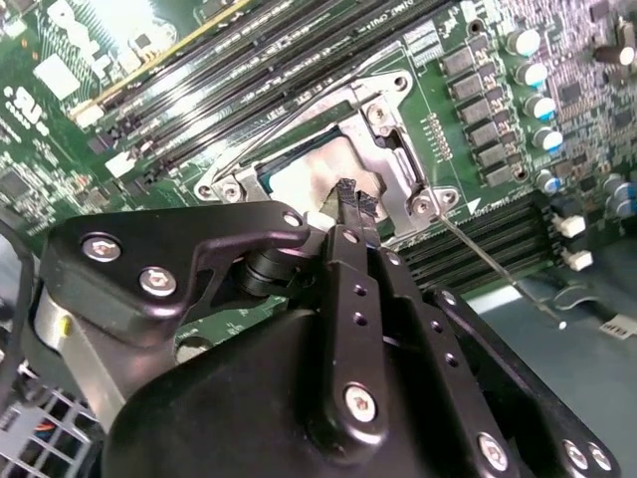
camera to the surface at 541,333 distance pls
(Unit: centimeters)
18.0 cm from the camera.
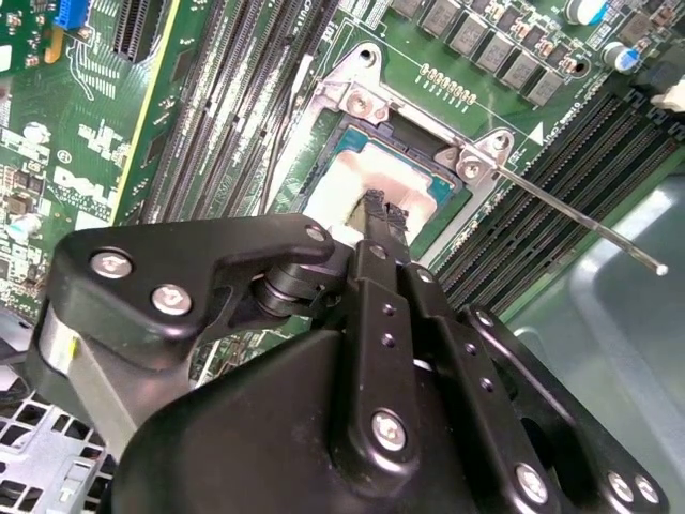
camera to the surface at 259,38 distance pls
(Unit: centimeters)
13.4 cm from the camera.
